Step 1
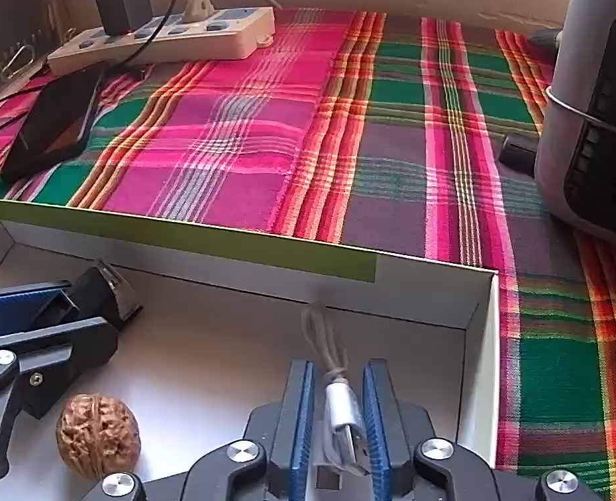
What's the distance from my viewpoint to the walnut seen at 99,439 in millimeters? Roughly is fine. About 98 millimeters
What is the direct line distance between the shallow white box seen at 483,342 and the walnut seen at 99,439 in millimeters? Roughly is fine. About 115 millimeters
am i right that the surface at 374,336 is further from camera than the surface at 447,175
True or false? False
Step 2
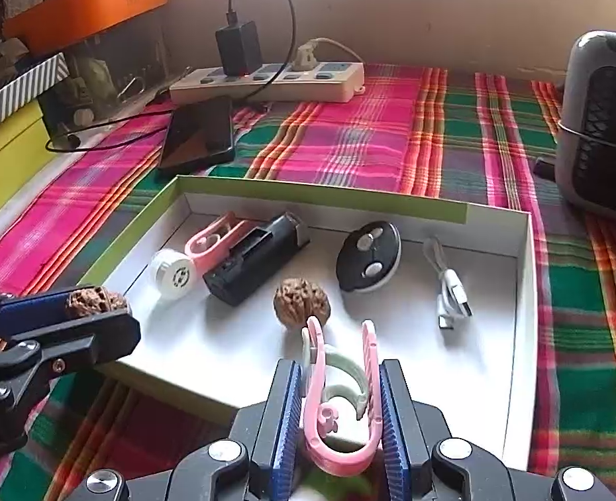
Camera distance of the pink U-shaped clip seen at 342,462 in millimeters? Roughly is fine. About 93 millimeters
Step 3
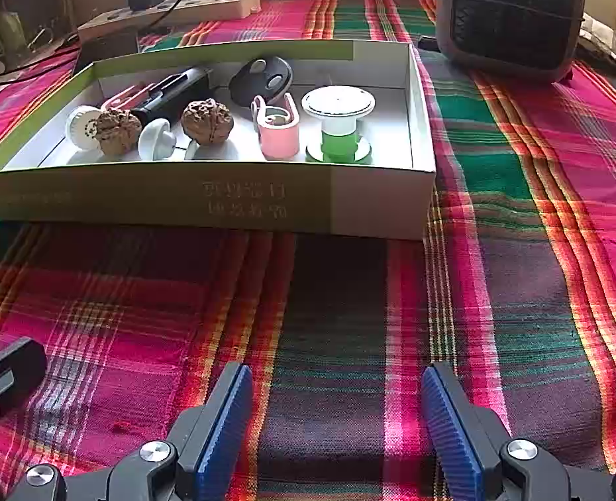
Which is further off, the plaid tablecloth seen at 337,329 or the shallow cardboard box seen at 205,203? The shallow cardboard box
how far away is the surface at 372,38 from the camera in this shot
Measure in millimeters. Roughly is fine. About 337 millimeters
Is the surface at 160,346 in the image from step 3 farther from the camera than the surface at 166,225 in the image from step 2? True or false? False
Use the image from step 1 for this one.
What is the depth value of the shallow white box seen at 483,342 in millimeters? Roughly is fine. About 106 millimeters
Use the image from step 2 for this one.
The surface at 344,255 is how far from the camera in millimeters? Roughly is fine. About 225 millimeters
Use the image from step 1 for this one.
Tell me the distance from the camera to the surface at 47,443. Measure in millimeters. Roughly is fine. About 115 millimeters
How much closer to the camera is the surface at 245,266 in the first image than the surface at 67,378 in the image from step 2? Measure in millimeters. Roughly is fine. 65 millimeters
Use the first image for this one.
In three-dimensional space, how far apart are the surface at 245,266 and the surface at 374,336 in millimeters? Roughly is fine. About 50 millimeters
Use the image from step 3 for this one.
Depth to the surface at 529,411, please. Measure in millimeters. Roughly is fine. About 105 millimeters
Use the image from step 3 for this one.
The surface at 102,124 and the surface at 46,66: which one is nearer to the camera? The surface at 102,124
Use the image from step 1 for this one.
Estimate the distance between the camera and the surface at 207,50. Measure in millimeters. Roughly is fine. About 299 millimeters
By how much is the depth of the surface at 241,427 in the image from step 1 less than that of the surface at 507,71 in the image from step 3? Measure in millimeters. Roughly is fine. 151 millimeters
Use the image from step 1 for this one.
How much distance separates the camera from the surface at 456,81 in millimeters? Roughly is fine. About 260 millimeters
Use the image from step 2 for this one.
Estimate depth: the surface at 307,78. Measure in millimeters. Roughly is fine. About 423 millimeters
